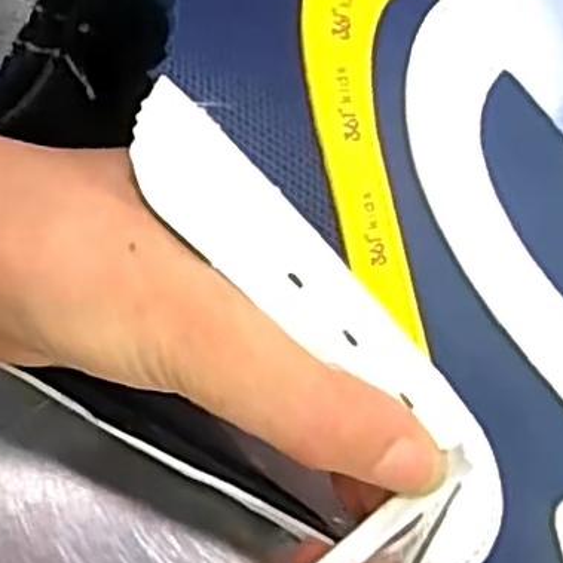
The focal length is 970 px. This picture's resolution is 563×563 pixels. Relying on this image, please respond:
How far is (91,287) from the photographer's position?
0.19 m

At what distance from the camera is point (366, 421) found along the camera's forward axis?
19.4 centimetres

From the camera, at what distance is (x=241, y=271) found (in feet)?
0.65

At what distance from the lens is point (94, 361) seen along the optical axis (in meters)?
0.20

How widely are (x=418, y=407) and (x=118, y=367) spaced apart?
0.06 meters

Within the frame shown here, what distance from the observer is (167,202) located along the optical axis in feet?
0.64

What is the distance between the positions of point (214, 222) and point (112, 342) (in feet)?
0.10

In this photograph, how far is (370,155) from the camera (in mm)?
200

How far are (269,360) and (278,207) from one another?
0.101 ft

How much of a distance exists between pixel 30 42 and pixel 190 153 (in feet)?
0.28

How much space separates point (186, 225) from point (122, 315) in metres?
0.02

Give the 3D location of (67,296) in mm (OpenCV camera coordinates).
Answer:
(-43, 3, 190)

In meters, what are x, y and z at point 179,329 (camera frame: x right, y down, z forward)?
(-0.020, 0.009, 0.188)

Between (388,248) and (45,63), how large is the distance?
115mm

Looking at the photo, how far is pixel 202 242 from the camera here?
196 mm

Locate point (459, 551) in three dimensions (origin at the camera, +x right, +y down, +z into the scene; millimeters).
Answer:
(37, 57, 208)

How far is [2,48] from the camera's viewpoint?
24.9 cm

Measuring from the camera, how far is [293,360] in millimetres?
192
